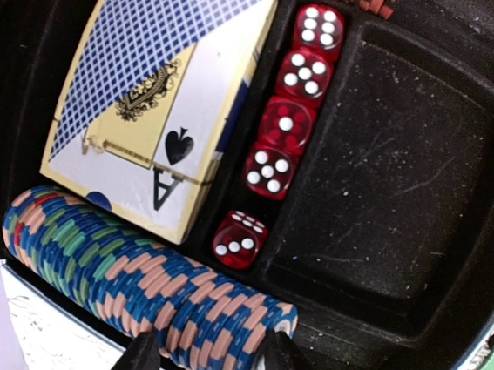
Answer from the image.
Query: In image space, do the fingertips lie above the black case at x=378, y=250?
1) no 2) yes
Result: 1
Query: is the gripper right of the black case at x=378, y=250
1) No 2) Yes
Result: 1
